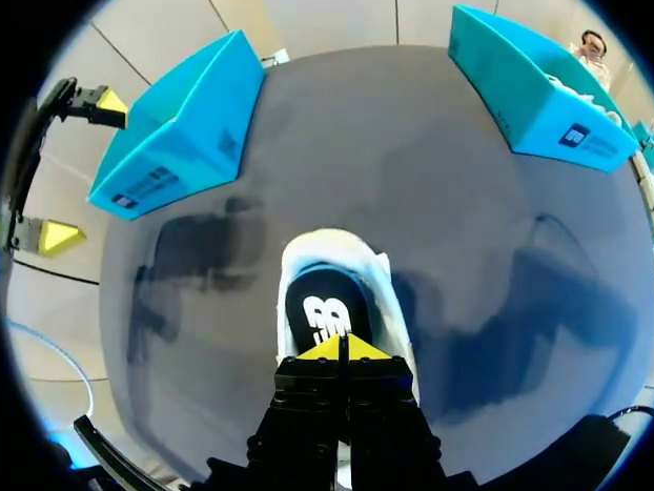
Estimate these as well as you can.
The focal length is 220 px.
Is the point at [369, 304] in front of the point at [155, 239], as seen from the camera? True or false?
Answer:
True.
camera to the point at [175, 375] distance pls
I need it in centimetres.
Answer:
The camera sees the point at [175, 375] at a depth of 25.5 cm.
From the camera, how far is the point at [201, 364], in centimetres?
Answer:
From where the picture was taken, the point at [201, 364] is about 24.8 cm away.
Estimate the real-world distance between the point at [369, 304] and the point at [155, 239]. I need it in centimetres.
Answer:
The Euclidean distance from the point at [369, 304] to the point at [155, 239] measures 40.7 cm.
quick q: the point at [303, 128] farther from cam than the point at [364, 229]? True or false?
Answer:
True.
